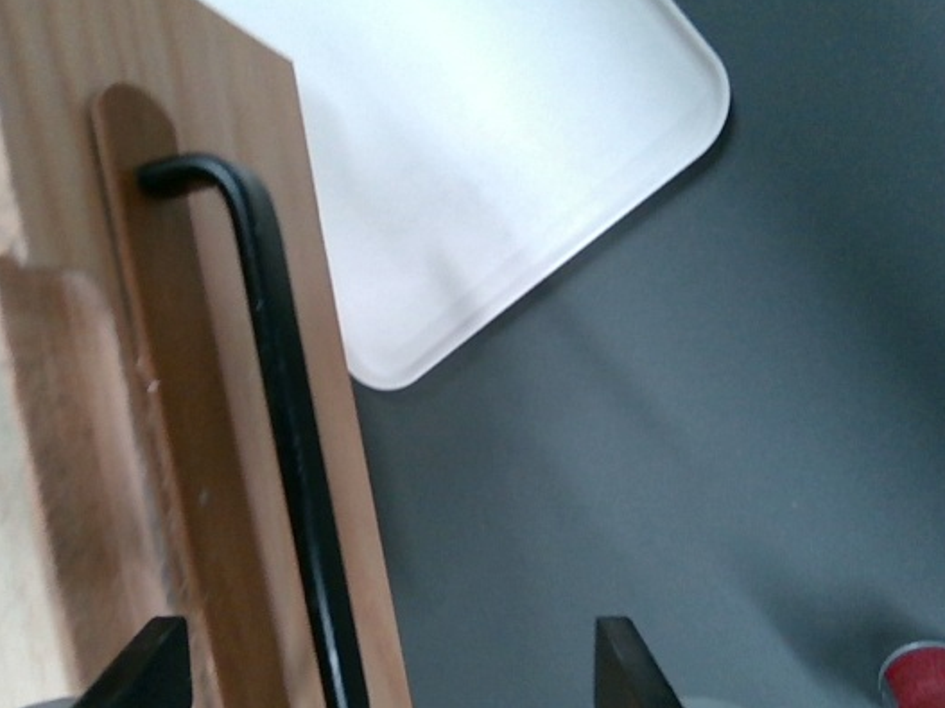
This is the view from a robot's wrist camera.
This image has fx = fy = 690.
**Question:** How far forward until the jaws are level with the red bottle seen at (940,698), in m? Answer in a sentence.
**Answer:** In the gripper's forward direction, the gap from the tips to the red bottle seen at (940,698) measures 0.159 metres.

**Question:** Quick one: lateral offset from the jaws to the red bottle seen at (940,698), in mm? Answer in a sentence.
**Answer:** The left/right gap between the gripper fingers and the red bottle seen at (940,698) measures 253 millimetres to the right.

